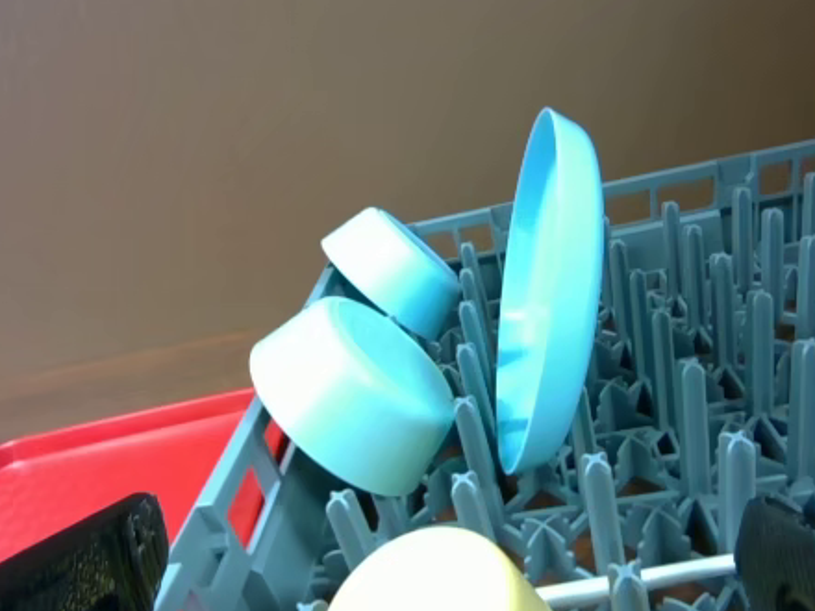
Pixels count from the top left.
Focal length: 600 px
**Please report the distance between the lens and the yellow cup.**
161 mm

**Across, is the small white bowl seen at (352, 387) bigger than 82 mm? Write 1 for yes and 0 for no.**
1

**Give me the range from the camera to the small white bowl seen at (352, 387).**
284 mm

